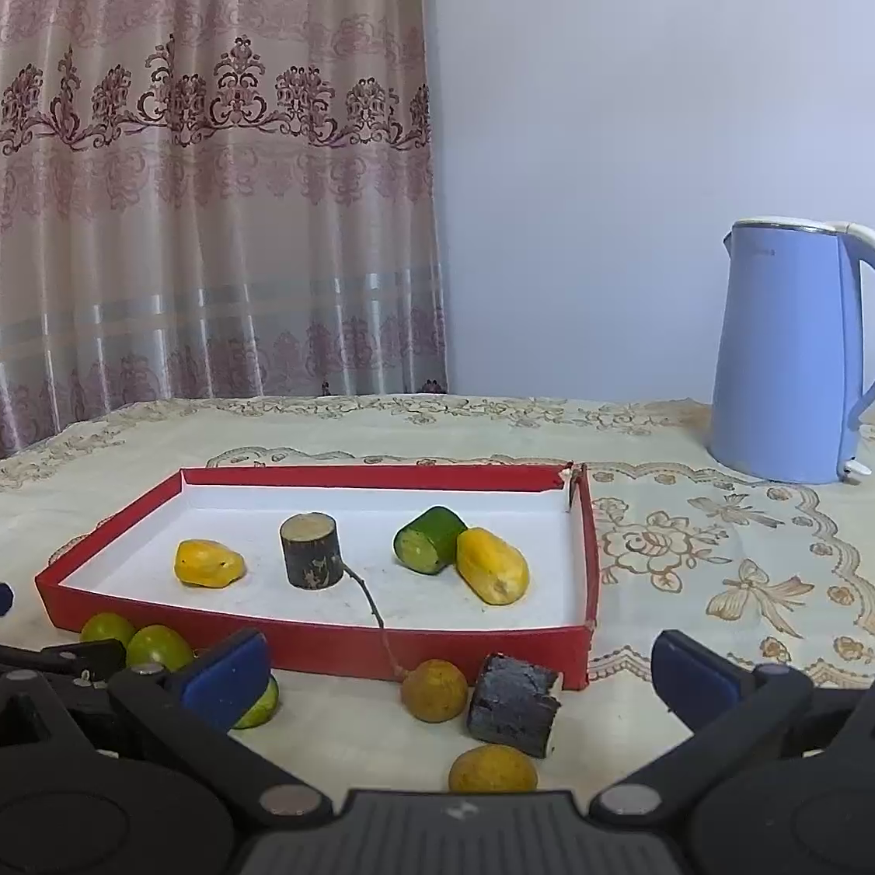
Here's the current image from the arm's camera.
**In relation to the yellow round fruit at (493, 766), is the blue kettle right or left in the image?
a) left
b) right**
b

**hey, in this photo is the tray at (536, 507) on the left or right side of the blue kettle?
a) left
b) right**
a

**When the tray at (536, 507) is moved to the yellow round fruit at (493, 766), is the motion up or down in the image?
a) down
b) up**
a

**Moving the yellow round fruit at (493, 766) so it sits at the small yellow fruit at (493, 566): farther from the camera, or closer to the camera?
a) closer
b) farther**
b

